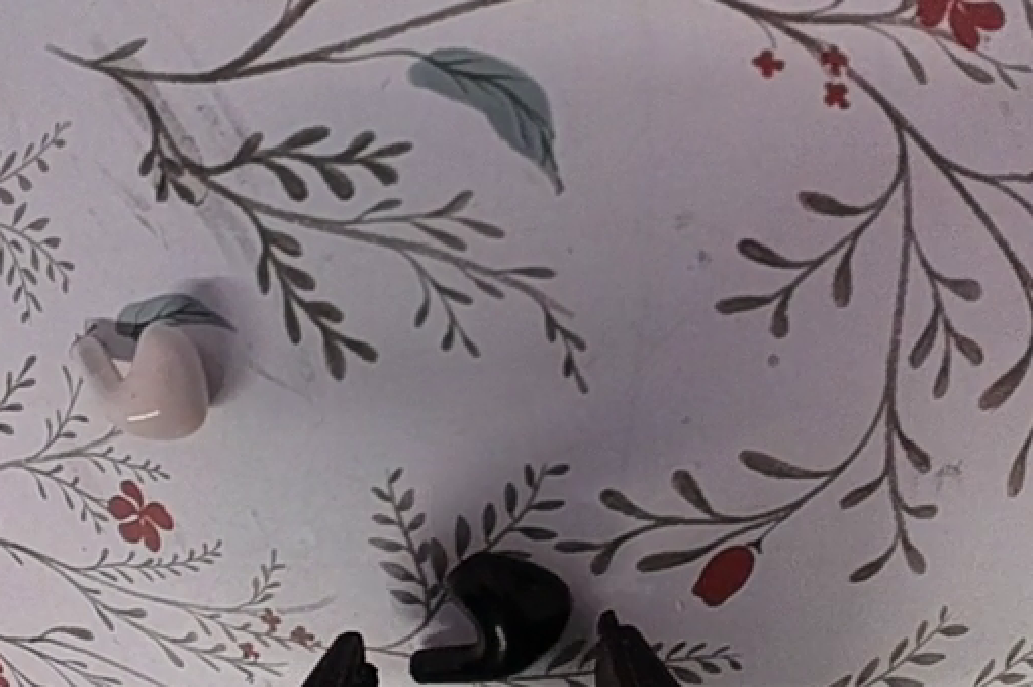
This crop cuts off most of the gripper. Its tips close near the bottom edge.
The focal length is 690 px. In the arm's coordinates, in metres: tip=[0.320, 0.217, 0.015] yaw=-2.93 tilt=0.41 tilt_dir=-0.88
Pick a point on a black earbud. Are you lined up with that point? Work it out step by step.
Black earbud: pixel (518, 603)
Spot straight below the gripper: (489, 650)
Gap right in the picture ≈ 0.005 m
Gap up in the picture ≈ 0.008 m
Picture right, in the arm's axes = (cos(yaw), sin(yaw)) = (cos(-2.93), sin(-2.93)) = (-0.978, -0.210)
Picture up, in the arm's axes = (-sin(yaw), cos(yaw)) = (0.210, -0.978)
Move = gap right * picture right + gap up * picture up = 0.005 * (-0.978, -0.210) + 0.008 * (0.210, -0.978) = (-0.003, -0.009) m
New position = tip + move = (0.320, 0.217) + (-0.003, -0.009) = (0.317, 0.208) m
Length of the move = sqrt((-0.003)^2 + (-0.009)^2) = 0.009 m
Lined up (within 0.02 m)? 0.009 < 0.02, so yes
